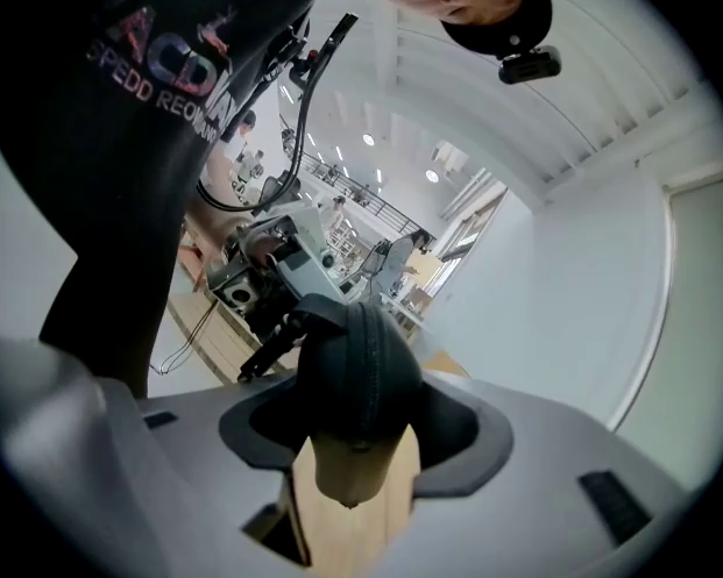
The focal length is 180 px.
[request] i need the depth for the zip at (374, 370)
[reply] It's 8.4 cm away.
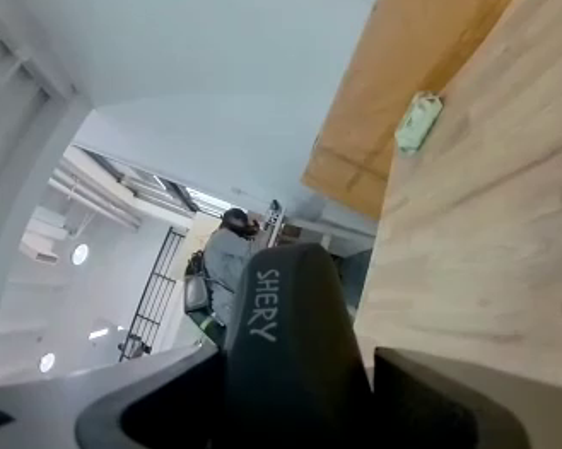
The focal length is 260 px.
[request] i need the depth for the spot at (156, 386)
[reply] It's 7.1 cm away.
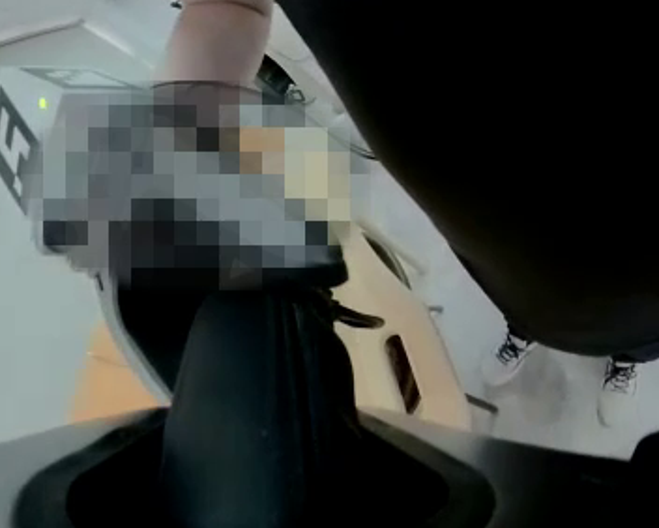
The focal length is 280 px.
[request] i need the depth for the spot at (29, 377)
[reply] It's 50.3 cm away.
